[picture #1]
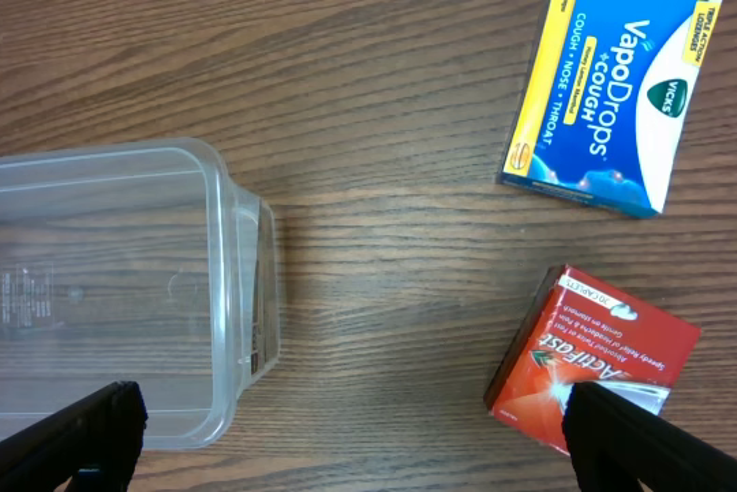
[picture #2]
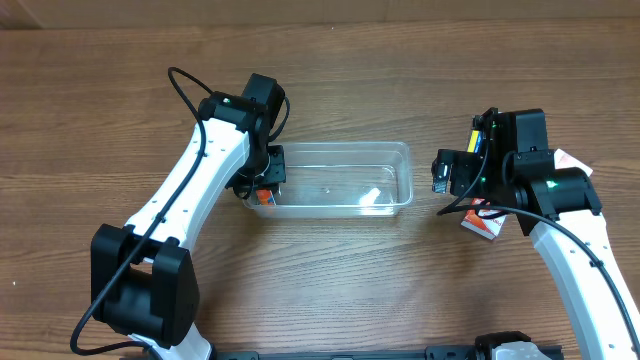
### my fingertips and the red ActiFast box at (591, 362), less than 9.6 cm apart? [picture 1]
No

